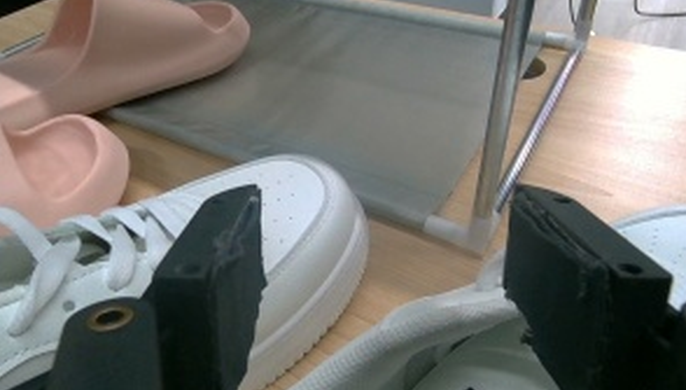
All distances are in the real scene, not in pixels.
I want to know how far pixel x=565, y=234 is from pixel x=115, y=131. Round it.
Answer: 15in
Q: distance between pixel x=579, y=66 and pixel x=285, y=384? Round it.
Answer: 14in
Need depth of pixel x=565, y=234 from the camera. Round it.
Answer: 3in
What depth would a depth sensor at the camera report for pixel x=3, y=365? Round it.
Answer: 6in
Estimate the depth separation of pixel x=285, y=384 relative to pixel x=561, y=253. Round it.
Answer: 6in
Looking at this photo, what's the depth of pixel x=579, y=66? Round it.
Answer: 16in
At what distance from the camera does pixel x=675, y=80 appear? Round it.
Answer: 15in
